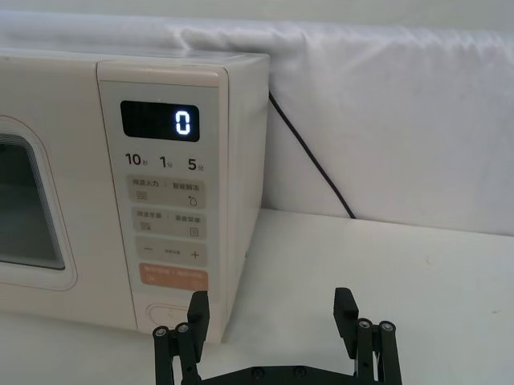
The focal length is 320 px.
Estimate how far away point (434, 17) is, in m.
0.477
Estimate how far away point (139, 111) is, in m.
0.205
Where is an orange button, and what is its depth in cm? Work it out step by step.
Pixel: (154, 274)
Opposite edges: (139, 273), (207, 282)
Size in pixels = sqrt((207 - 139)^2 + (282 - 273)^2) = 69 px
Actual size ≈ 5.9 cm
Depth = focal length * actual size / size in pixels = 320 * 5.9 / 69 = 27.4 cm
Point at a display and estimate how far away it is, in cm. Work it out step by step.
Pixel: (156, 120)
Opposite edges: (122, 117), (199, 124)
Size in pixels = sqrt((199 - 122)^2 + (124 - 117)^2) = 77 px
Actual size ≈ 5.2 cm
Depth = focal length * actual size / size in pixels = 320 * 5.2 / 77 = 21.6 cm
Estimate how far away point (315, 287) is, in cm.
39.5
